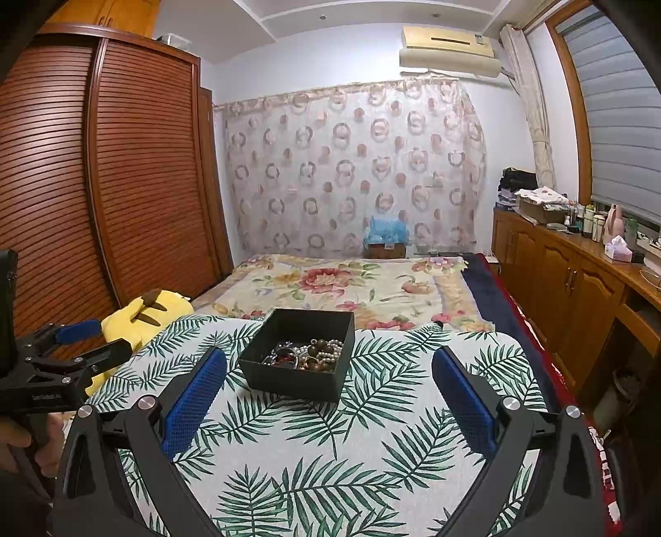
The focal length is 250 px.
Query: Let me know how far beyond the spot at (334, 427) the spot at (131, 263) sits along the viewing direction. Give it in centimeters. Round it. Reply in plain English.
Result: The extra depth of the spot at (131, 263) over the spot at (334, 427) is 56 centimeters.
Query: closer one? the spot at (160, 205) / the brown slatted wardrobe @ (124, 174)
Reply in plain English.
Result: Out of the spot at (160, 205) and the brown slatted wardrobe @ (124, 174), closest to the camera is the brown slatted wardrobe @ (124, 174).
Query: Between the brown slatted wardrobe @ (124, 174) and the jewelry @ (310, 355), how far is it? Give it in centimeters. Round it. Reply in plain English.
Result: Between the jewelry @ (310, 355) and the brown slatted wardrobe @ (124, 174), the distance is 104 centimeters.
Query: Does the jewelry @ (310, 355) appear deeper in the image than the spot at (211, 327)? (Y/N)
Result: N
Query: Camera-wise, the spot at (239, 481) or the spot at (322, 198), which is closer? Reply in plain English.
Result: In the comparison between the spot at (239, 481) and the spot at (322, 198), the closer to the camera is the spot at (239, 481).
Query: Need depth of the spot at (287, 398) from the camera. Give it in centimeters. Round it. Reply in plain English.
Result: From where the picture was taken, the spot at (287, 398) is about 30 centimeters away.
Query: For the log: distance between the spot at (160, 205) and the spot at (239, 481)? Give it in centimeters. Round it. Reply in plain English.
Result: distance from the spot at (160, 205) to the spot at (239, 481) is roughly 118 centimeters
